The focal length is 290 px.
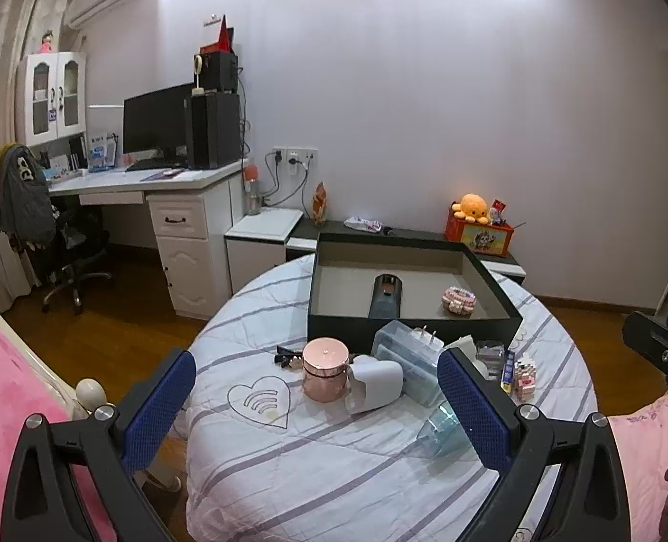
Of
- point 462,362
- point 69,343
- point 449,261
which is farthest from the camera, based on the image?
point 69,343

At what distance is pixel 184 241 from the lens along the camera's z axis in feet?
3.834

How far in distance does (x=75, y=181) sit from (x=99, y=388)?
5.531ft

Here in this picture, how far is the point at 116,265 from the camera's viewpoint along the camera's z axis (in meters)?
1.754

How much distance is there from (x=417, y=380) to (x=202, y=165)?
1299mm

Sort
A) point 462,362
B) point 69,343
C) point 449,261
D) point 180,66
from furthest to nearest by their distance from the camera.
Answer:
point 180,66, point 69,343, point 449,261, point 462,362

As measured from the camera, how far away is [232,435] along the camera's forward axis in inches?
9.07

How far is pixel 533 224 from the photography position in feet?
4.807

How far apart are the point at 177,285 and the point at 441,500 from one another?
56.16 inches

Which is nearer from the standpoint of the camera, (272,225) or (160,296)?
(272,225)

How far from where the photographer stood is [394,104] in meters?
1.278

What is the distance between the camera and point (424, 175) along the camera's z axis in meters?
1.439

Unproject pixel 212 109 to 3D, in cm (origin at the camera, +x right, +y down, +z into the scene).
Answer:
(-53.4, -73.0, 108.7)

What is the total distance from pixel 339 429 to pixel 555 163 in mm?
1829

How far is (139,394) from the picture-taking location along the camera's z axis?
0.068m

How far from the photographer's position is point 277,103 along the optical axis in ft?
4.360

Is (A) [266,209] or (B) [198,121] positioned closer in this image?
(B) [198,121]

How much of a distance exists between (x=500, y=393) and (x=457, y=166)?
61.53 inches

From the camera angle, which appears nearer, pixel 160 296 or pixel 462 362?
pixel 462 362

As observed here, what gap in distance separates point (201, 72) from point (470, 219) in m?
1.450

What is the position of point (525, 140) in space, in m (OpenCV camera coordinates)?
(1.079, -0.710, 1.246)

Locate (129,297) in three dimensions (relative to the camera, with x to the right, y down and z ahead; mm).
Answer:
(-1243, 168, 1469)

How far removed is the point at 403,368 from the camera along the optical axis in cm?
28.3
